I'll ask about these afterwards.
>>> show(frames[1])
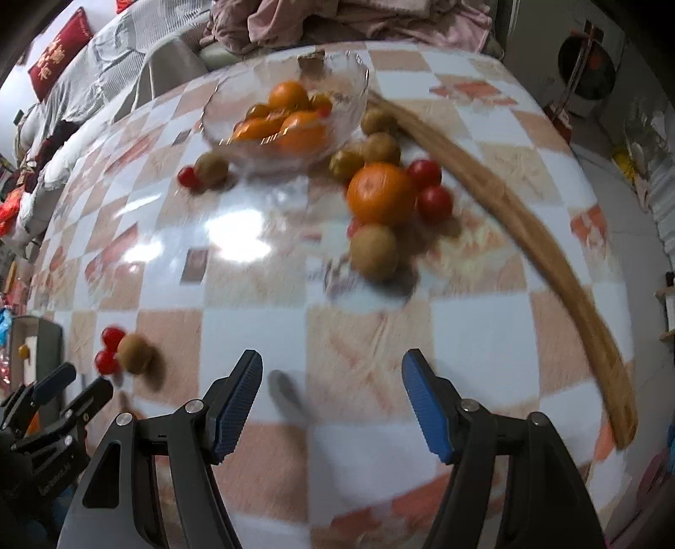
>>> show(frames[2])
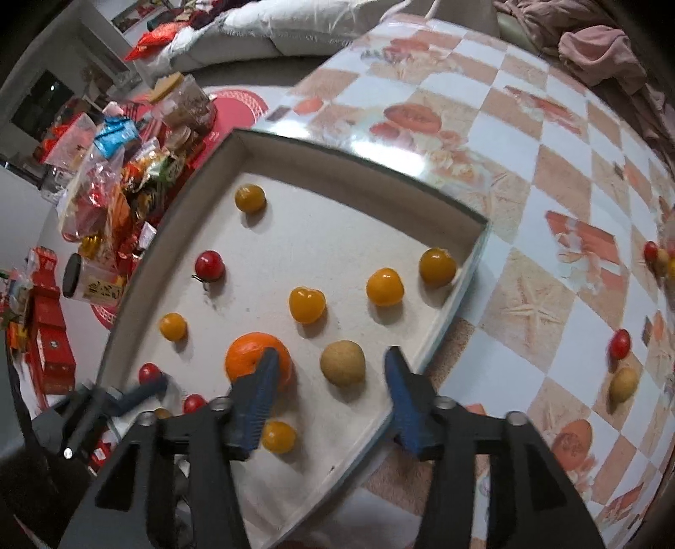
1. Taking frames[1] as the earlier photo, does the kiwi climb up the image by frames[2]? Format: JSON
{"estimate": "no"}
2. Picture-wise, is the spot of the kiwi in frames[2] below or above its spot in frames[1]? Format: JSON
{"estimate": "below"}
